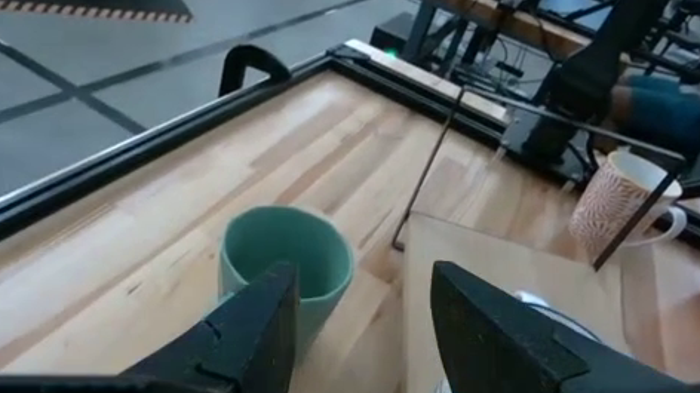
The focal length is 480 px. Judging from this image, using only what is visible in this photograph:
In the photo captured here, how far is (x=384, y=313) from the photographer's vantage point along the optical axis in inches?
16.90

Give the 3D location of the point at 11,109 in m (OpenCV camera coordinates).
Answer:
(-1.370, -0.354, 1.868)

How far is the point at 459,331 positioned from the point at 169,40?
9.942 feet

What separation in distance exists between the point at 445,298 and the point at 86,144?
2.045m

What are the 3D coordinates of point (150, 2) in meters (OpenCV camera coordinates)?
(-1.317, -1.282, 3.107)

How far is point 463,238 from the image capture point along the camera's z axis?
47.1 centimetres

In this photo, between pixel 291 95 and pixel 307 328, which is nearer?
pixel 307 328

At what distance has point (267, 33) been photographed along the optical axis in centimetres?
325.1

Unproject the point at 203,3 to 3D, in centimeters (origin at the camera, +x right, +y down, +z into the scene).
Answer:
(-103.6, -136.5, 335.6)

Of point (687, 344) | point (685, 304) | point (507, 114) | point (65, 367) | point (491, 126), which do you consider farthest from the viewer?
point (507, 114)

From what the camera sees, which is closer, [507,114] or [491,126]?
[491,126]

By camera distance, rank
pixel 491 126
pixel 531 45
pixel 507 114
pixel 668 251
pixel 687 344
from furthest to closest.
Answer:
1. pixel 531 45
2. pixel 507 114
3. pixel 491 126
4. pixel 668 251
5. pixel 687 344

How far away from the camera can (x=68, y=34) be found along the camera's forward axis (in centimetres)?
247.2

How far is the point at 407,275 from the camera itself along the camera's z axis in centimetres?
41.4

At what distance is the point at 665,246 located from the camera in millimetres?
667

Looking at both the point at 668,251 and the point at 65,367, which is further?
the point at 668,251

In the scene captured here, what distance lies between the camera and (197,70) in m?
2.593

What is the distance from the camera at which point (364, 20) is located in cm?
405.9

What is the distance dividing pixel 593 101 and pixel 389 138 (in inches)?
10.72

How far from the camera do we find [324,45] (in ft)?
11.103

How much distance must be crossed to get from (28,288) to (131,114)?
193.3 cm

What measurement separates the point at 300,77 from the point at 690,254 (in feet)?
1.978

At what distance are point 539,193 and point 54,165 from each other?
1679 millimetres
